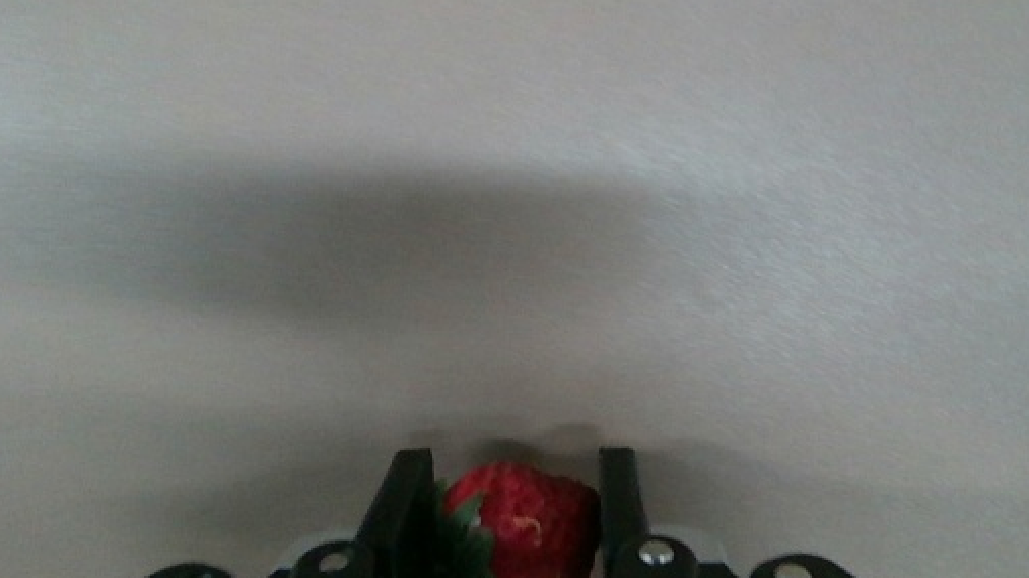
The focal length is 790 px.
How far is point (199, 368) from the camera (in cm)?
17.1
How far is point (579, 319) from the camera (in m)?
0.172
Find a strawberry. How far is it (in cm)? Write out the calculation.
Location: (514, 526)
Endpoints: (434, 559), (588, 570)
Span in pixels = √((588 − 434)² + (570 − 559)²) = 154 px
Real span ≈ 2.6 cm
Depth = focal length × real span ÷ span in pixels = 790 × 2.6 ÷ 154 = 13.3 cm
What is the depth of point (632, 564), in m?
0.114
